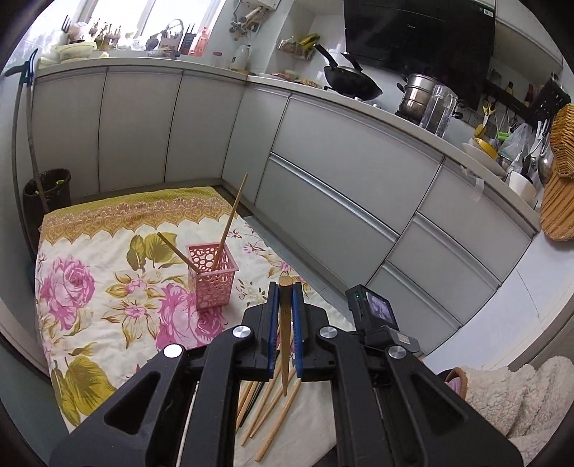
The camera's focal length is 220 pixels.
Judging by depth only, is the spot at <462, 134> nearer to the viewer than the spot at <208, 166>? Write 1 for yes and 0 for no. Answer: 1
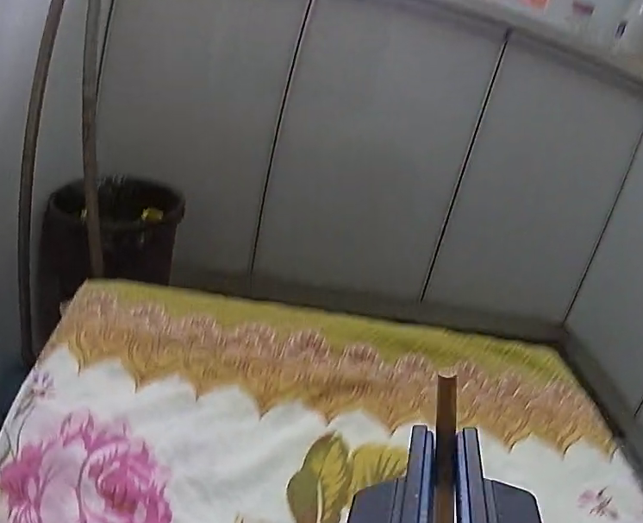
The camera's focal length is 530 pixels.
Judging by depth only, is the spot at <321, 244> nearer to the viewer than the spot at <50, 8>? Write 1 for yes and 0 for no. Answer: 0
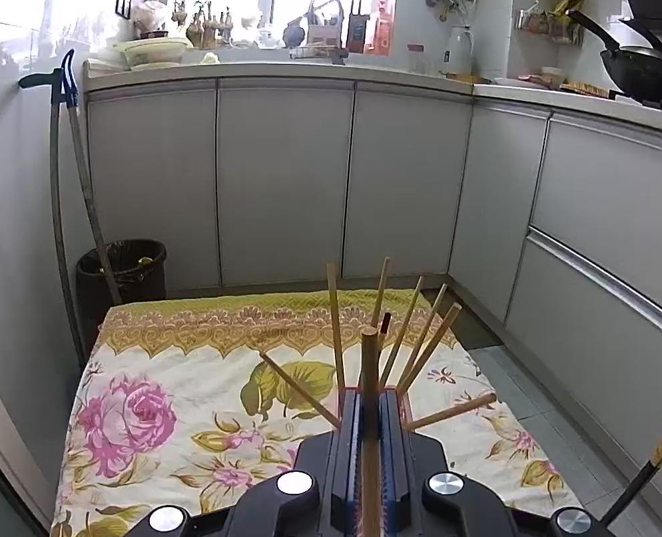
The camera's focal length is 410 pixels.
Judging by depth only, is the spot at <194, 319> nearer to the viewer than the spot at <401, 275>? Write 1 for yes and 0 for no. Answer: 1
